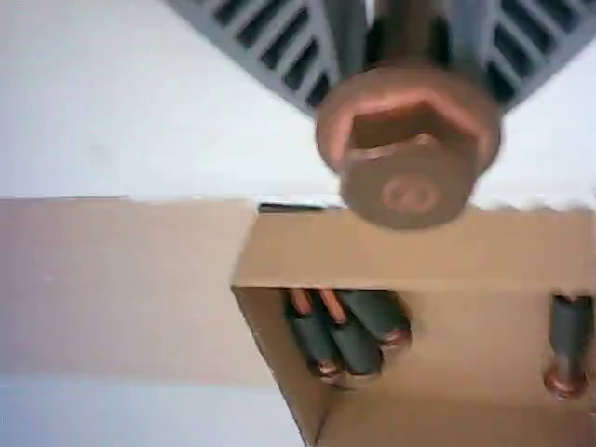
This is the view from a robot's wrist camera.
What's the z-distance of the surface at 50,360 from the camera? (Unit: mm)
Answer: 257 mm from the camera.
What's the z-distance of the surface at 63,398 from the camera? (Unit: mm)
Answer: 248 mm from the camera.
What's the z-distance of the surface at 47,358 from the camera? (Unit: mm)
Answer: 257 mm from the camera.
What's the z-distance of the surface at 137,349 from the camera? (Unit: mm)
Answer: 274 mm from the camera.
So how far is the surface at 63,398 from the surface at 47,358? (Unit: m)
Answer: approx 0.027 m
